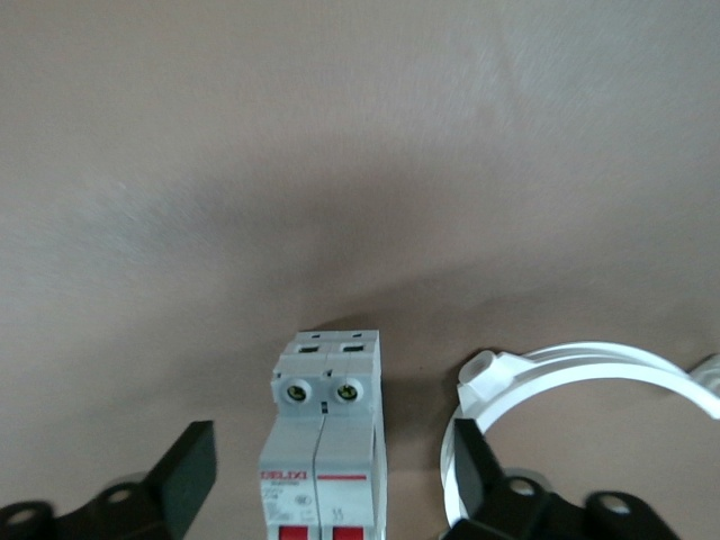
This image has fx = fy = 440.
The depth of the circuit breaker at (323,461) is 5.2 inches.
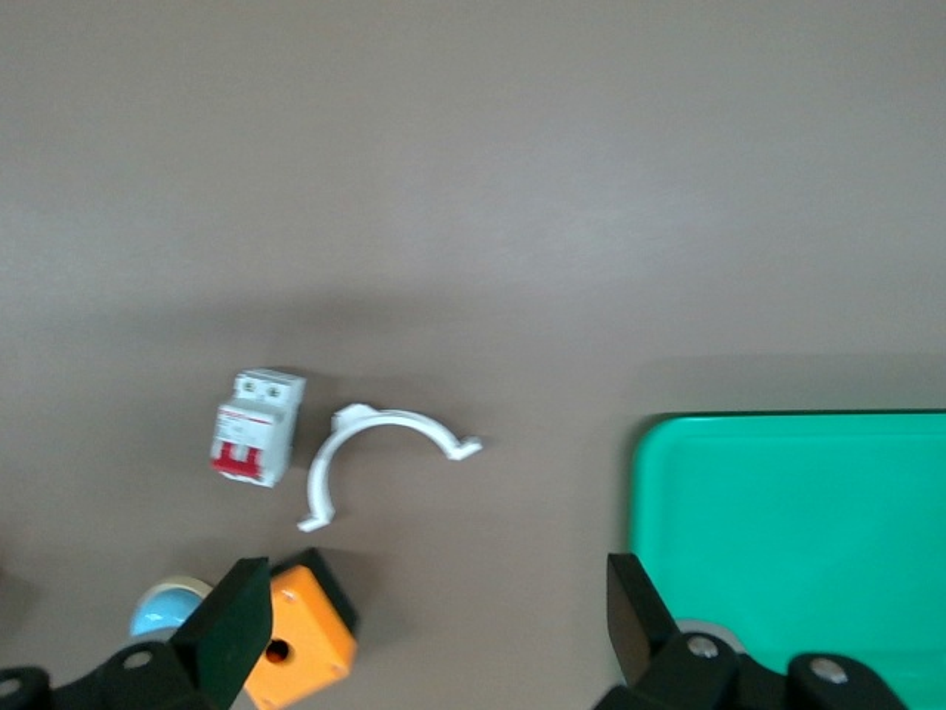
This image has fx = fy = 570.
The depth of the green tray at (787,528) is 18.3 inches.
